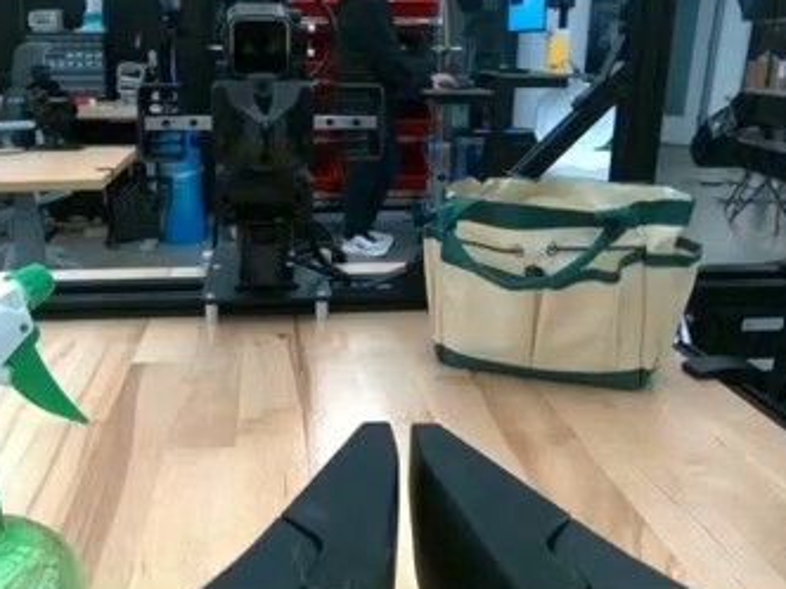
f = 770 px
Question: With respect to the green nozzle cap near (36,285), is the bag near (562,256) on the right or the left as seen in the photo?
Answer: Right

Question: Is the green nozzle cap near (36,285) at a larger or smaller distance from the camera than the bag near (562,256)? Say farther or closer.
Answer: Closer

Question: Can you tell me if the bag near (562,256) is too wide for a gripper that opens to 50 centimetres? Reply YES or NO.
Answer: NO

